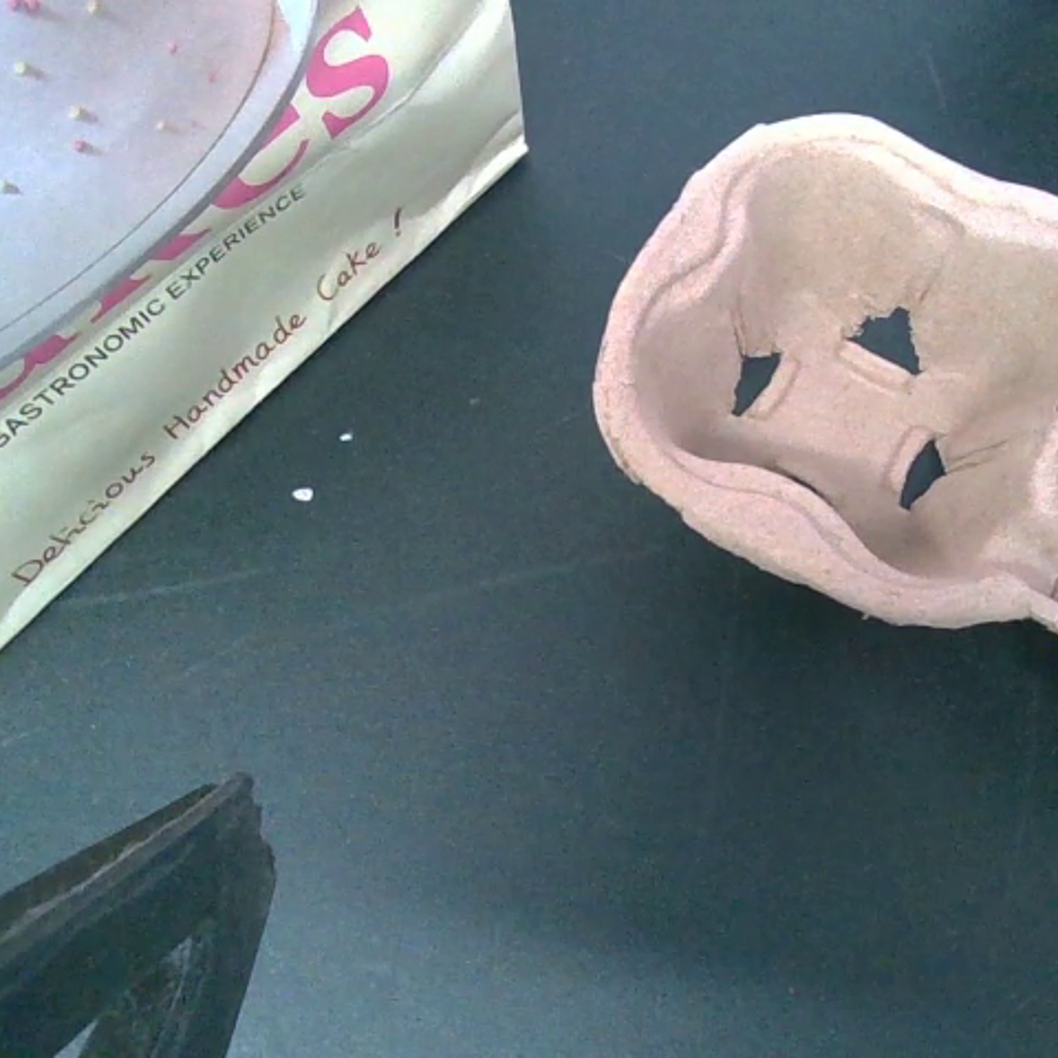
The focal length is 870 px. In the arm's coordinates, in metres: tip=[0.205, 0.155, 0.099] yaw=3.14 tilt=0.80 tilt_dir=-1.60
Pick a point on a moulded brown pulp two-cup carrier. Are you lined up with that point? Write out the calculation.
Moulded brown pulp two-cup carrier: pixel (918, 419)
Going straight down, the gripper lands at: (651, 837)
Gap right in the picture ≈ 0.066 m
Gap up in the picture ≈ 0.097 m
Picture right, in the arm's axes = (cos(yaw), sin(yaw)) = (cos(3.14), sin(3.14)) = (-1.000, 0.002)
Picture up, in the arm's axes = (-sin(yaw), cos(yaw)) = (-0.002, -1.000)
Move = gap right × picture right + gap up × picture up = 0.066 × (-1.000, 0.002) + 0.097 × (-0.002, -1.000) = (-0.066, -0.097) m
Goal = tip + move = (0.205, 0.155) + (-0.066, -0.097) = (0.139, 0.058) m
Length of the move = √((-0.066)² + (-0.097)²) = 0.117 m
Lined up (within 0.02 m)? 0.117 ≥ 0.02, so no
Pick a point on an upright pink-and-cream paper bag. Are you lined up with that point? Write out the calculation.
Upright pink-and-cream paper bag: pixel (188, 265)
Going straight down, the gripper lands at: (651, 837)
Gap right in the picture ≈ -0.090 m
Gap up in the picture ≈ 0.103 m
Picture right, in the arm's axes = (cos(yaw), sin(yaw)) = (cos(3.14), sin(3.14)) = (-1.000, 0.002)
Picture up, in the arm's axes = (-sin(yaw), cos(yaw)) = (-0.002, -1.000)
Move = gap right × picture right + gap up × picture up = -0.090 × (-1.000, 0.002) + 0.103 × (-0.002, -1.000) = (0.090, -0.103) m
Goal = tip + move = (0.205, 0.155) + (0.090, -0.103) = (0.295, 0.052) m
Length of the move = √(0.090² + (-0.103)²) = 0.137 m
Lined up (within 0.02 m)? 0.137 ≥ 0.02, so no
